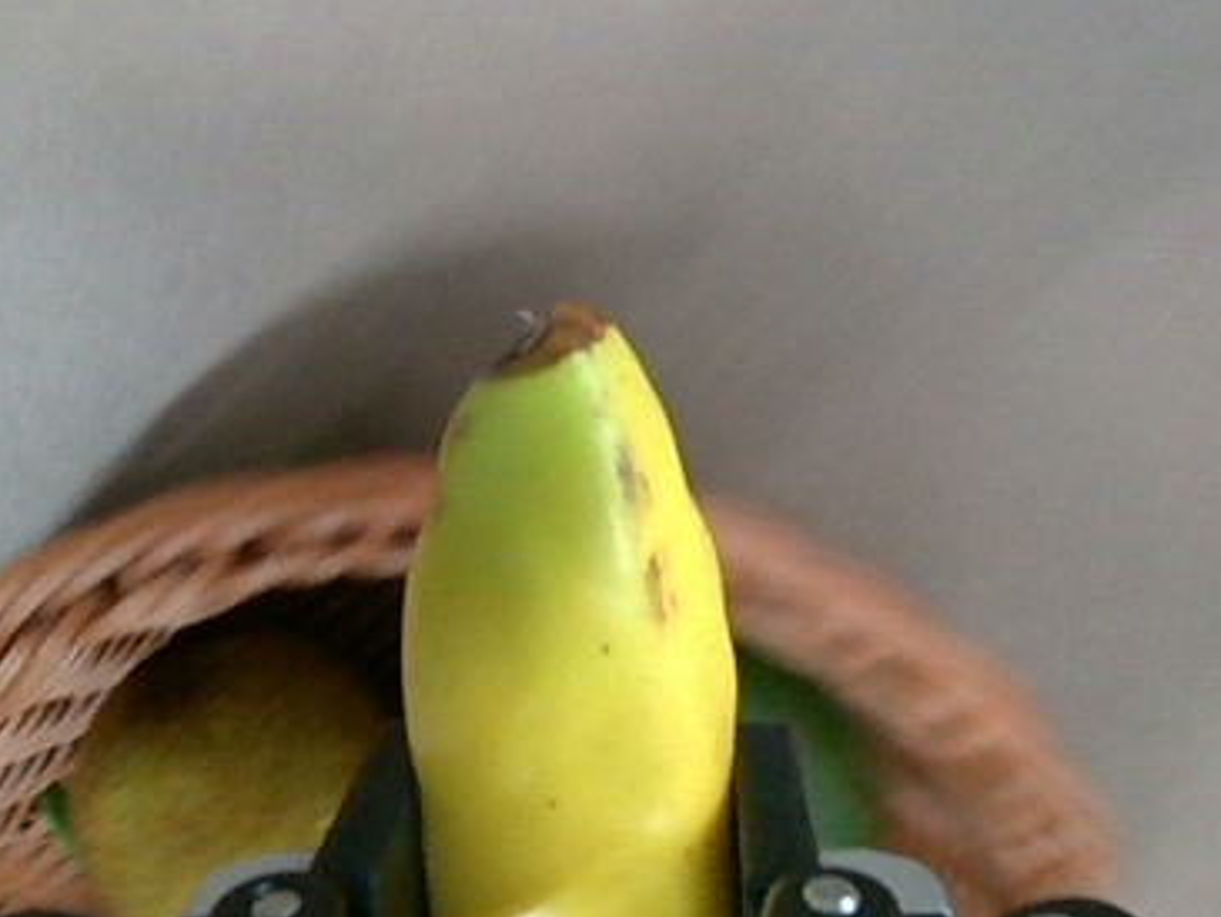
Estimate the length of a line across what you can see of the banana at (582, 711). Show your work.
Physical span ≈ 3.6 cm
Endpoints: (406, 711), (737, 711)
Apparent span = 737 − 406 = 331 px
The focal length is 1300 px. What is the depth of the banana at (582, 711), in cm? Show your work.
Depth = focal length × physical span ÷ apparent span = 1300 × 3.6 ÷ 331 = 14.1 cm
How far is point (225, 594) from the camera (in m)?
0.193
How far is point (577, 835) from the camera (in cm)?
13.4
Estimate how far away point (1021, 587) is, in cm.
27.6
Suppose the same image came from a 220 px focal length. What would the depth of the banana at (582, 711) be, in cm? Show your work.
Depth = focal length × physical span ÷ apparent span = 220 × 3.6 ÷ 331 = 2.4 cm
